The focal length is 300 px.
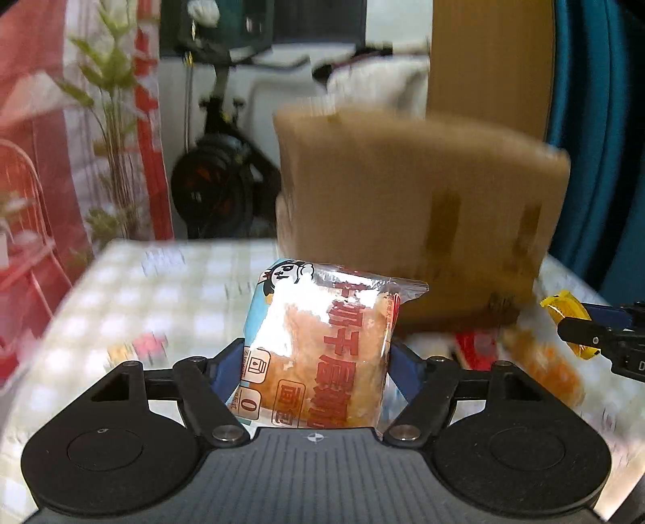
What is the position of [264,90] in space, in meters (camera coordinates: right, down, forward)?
(-0.245, -0.871, 1.215)

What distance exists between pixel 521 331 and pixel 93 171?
104.8cm

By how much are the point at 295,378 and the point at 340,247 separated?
0.432 ft

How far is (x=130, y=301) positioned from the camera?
0.348 meters

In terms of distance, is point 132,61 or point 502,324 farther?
point 132,61

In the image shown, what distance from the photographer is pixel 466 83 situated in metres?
0.523

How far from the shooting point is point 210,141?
110.6cm

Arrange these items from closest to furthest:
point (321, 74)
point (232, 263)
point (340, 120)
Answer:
point (340, 120), point (232, 263), point (321, 74)

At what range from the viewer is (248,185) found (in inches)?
46.74

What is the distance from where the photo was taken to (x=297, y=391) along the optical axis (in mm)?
129

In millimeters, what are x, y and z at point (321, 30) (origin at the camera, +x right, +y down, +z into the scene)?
(24, -1159, 1081)

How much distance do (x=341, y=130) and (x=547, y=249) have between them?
279 millimetres

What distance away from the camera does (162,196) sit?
0.990 meters

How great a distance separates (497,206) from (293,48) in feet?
4.221

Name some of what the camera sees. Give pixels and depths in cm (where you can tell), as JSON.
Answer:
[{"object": "clear bread packet", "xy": [323, 343]}, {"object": "checked table", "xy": [141, 282], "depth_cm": 38.3}, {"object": "brown cardboard box", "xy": [423, 210], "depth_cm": 22.9}]

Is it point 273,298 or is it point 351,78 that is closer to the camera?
point 273,298

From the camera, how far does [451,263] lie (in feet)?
0.864

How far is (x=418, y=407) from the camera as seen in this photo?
70 mm
